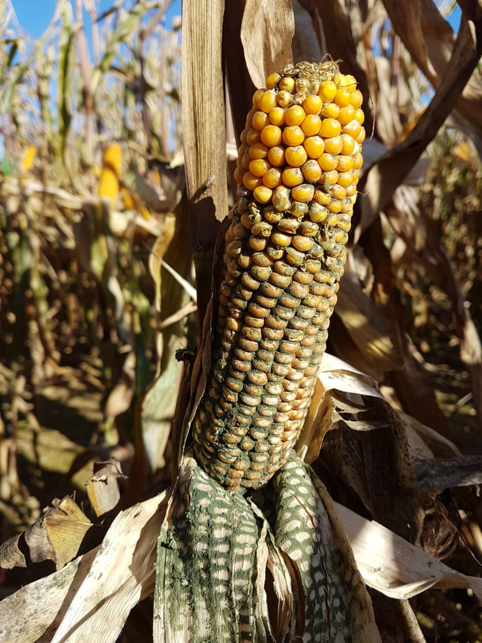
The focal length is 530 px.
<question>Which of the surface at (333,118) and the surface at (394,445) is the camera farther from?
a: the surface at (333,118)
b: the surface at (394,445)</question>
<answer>b</answer>
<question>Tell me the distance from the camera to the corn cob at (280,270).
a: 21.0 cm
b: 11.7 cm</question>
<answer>a</answer>
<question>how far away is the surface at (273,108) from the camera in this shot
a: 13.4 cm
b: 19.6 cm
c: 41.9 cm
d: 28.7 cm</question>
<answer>b</answer>
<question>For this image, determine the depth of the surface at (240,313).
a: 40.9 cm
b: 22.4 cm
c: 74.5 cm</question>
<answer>b</answer>
